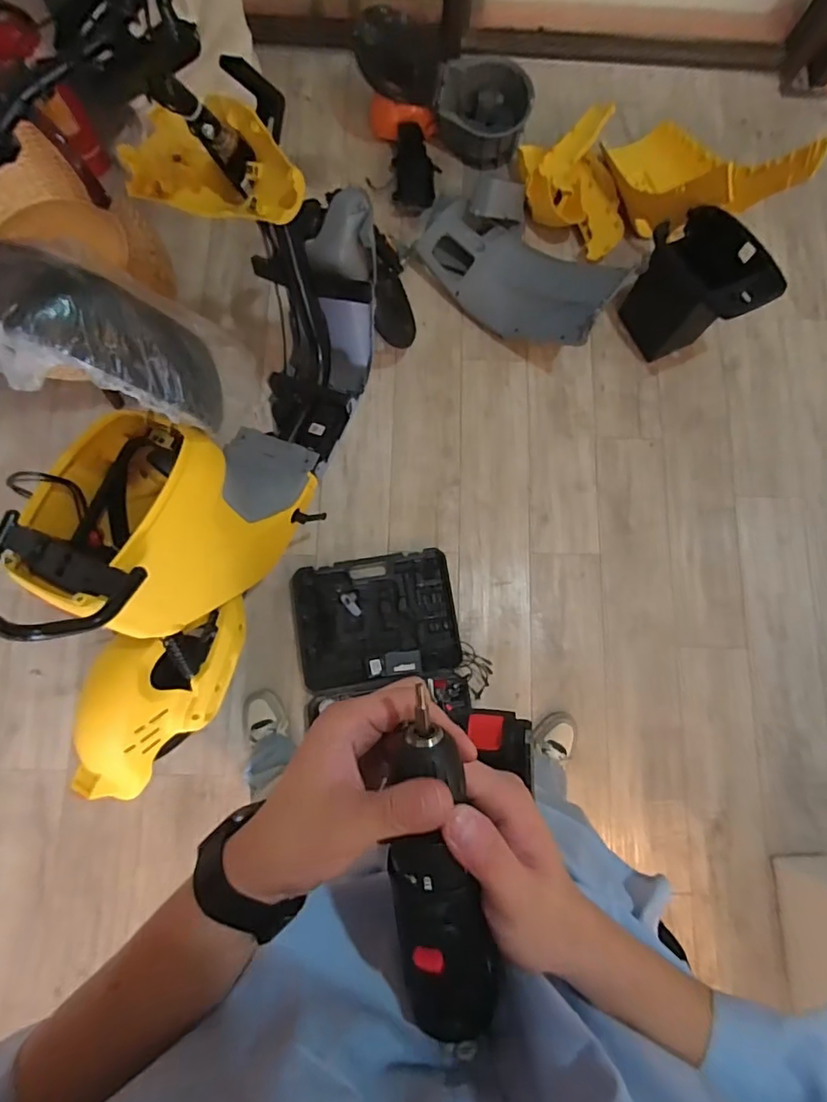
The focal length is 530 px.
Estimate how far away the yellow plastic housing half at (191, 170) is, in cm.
84.4
